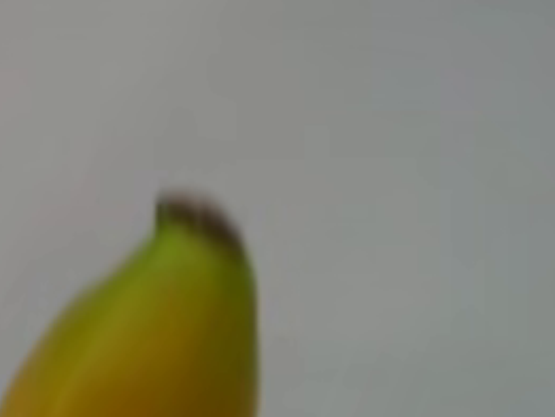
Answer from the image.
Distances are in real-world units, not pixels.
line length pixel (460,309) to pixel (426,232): 1.3 inches
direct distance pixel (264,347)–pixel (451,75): 5.1 inches
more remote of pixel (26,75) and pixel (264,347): pixel (26,75)
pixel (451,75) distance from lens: 17.1 inches
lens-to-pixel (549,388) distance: 13.0 inches
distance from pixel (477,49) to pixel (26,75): 6.3 inches
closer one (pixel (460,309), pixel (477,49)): pixel (460,309)
